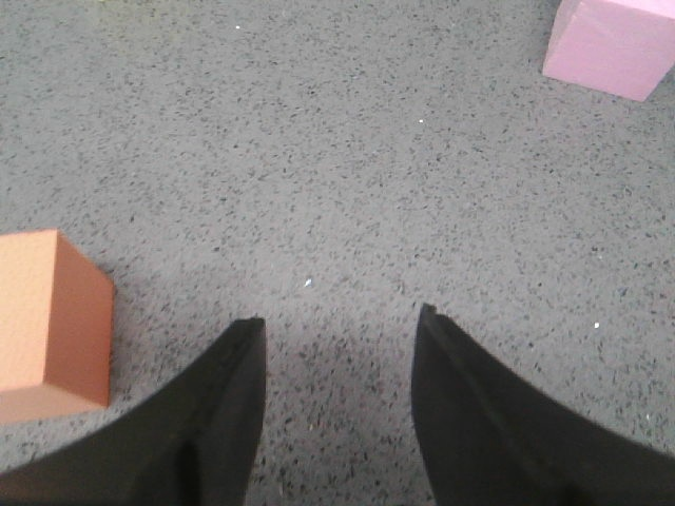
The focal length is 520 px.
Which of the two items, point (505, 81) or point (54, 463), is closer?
point (54, 463)

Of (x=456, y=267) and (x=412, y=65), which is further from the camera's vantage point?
(x=412, y=65)

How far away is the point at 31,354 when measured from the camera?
0.18 m

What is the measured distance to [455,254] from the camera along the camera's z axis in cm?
26.8

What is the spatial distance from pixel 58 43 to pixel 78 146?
83 millimetres

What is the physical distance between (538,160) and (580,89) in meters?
0.06

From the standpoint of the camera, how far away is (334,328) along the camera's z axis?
9.79 inches

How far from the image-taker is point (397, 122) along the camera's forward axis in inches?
12.02

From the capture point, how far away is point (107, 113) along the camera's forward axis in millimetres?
303

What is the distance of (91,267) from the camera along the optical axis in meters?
0.23

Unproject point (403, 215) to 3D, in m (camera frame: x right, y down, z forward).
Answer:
(0.035, -0.008, 0.277)

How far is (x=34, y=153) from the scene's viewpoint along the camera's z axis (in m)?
0.29

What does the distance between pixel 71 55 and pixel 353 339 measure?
248mm

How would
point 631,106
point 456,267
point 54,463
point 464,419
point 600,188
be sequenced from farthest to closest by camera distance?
point 631,106
point 600,188
point 456,267
point 464,419
point 54,463

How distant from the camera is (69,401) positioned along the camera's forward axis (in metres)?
0.20

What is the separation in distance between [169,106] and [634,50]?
0.27 meters

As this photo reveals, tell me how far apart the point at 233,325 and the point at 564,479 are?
70 millimetres

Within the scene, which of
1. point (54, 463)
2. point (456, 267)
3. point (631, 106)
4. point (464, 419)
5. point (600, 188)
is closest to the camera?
point (54, 463)

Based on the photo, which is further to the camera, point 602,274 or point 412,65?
point 412,65

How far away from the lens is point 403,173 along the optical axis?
0.950ft

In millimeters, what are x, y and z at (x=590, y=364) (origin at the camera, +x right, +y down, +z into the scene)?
(118, 63, 244)

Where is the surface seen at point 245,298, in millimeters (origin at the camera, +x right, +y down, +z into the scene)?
(-46, 34, 254)

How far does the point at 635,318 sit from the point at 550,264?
46mm
